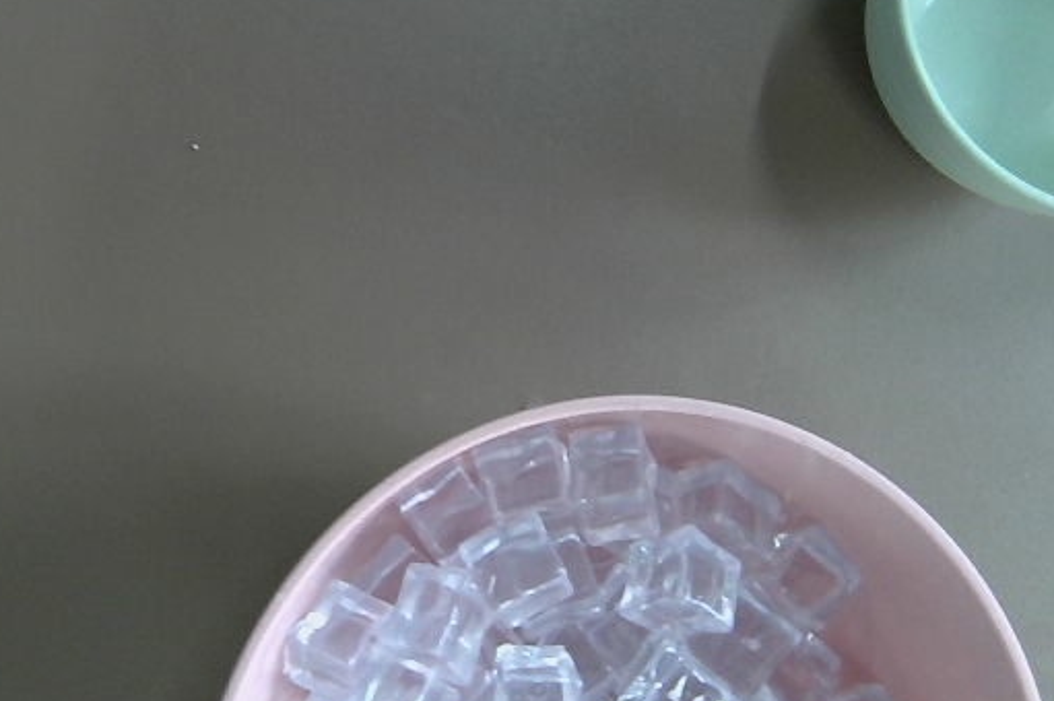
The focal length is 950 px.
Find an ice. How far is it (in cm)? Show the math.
Location: (683, 578)
Endpoints: (628, 570), (736, 586)
Size in the image = √((736 - 628)² + (586 - 570)²) = 109 px
Real size ≈ 2.9 cm
Distance from the camera = focal length × real size / size in the image = 950 × 2.9 / 109 = 25.3 cm
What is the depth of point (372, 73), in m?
0.323
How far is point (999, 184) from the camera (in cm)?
28.1
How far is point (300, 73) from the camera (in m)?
0.322
